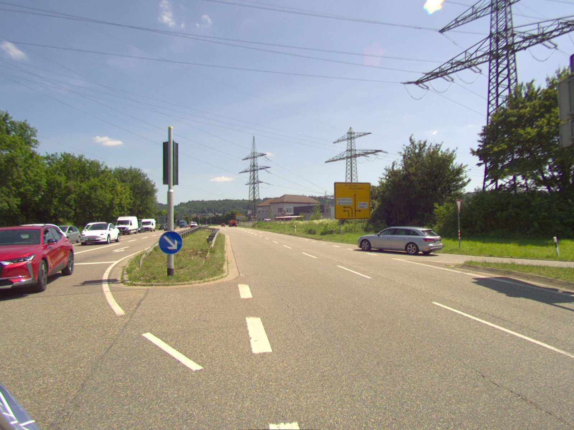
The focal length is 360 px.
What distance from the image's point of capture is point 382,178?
1525 inches

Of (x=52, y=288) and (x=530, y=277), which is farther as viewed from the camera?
(x=530, y=277)

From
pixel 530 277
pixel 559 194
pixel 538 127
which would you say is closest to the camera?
pixel 530 277

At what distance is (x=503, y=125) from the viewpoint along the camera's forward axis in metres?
27.5

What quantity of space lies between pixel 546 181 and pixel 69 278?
100 ft

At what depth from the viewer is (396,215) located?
130ft

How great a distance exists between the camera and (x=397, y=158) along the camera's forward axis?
35577mm

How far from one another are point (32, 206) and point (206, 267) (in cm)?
5209

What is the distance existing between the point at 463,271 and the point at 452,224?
1696 centimetres

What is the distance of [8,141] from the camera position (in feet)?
129

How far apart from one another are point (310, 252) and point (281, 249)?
205 cm

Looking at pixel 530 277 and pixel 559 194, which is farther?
pixel 559 194

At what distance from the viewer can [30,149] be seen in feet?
141

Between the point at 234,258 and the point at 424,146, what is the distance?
27453 mm

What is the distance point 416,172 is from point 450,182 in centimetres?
328

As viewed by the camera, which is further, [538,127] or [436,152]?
[436,152]

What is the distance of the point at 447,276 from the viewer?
34.1ft

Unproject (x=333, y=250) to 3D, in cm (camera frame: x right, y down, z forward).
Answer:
(268, 198, 2064)

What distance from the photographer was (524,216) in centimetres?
2306

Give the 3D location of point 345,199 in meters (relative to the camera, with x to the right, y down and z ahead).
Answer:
(5.56, -1.45, 33.84)

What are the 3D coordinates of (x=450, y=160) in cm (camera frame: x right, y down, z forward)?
(1488, -486, 3281)

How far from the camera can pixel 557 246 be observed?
683 inches

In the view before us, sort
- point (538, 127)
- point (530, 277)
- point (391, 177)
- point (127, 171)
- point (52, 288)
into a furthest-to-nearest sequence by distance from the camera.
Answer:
point (127, 171) → point (391, 177) → point (538, 127) → point (530, 277) → point (52, 288)
